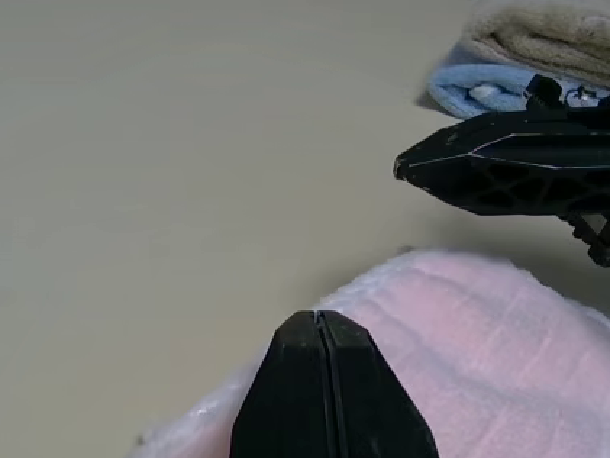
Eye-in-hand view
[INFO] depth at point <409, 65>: 496mm
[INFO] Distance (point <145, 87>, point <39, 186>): 139mm
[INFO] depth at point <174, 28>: 506mm
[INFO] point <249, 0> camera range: 604mm
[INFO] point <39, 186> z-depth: 283mm
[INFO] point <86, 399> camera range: 183mm
